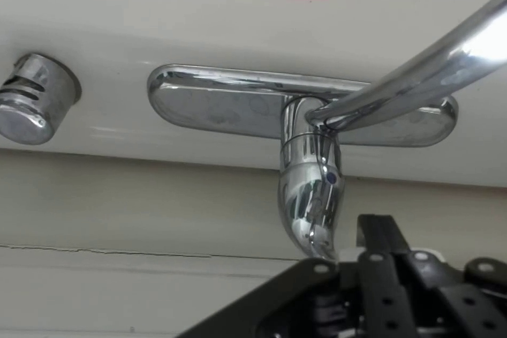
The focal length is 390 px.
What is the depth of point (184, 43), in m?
0.302
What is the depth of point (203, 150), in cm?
36.7
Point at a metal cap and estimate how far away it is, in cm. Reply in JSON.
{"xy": [33, 101], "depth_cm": 27.7}
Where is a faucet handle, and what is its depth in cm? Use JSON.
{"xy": [311, 211], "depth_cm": 24.0}
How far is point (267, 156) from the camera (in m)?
0.372
